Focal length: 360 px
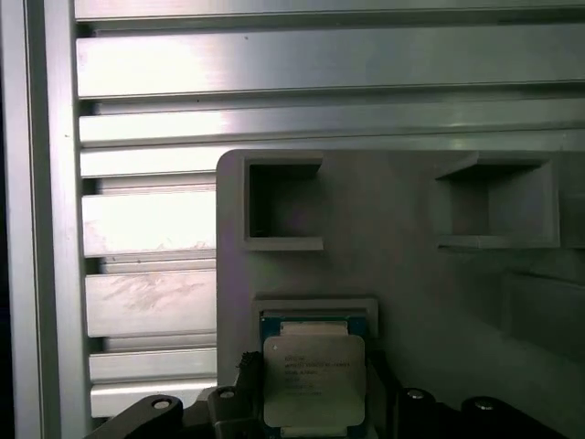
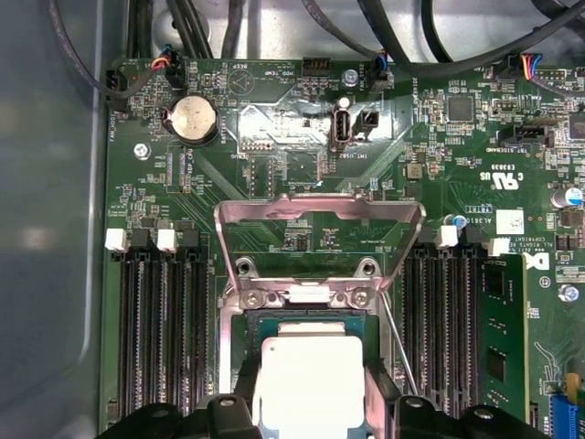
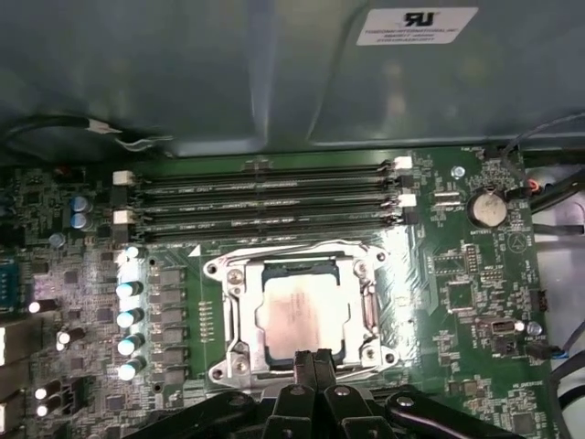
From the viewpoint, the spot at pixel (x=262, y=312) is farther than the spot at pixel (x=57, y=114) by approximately 4.7 cm.
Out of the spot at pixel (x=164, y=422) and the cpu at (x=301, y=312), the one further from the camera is the cpu at (x=301, y=312).
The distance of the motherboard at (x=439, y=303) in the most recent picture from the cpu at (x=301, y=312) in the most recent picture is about 8.1 cm.
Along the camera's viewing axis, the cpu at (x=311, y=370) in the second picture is 14.8 cm out.
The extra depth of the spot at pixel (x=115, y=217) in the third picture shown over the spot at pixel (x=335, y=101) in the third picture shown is 3.0 cm.
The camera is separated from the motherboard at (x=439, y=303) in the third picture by 20.6 cm.
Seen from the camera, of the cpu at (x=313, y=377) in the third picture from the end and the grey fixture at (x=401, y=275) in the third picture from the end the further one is the grey fixture.
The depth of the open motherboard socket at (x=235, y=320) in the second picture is 15.9 cm.
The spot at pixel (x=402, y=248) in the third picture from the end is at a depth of 17.8 cm.
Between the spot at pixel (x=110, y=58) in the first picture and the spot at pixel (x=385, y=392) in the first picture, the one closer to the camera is the spot at pixel (x=385, y=392) in the first picture.
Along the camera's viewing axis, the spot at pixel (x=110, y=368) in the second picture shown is 15.6 cm out.
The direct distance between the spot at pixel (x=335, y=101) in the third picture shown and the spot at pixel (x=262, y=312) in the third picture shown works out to 11.1 cm.
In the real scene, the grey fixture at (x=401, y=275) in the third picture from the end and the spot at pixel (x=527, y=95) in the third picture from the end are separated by 11.8 cm, point to point.
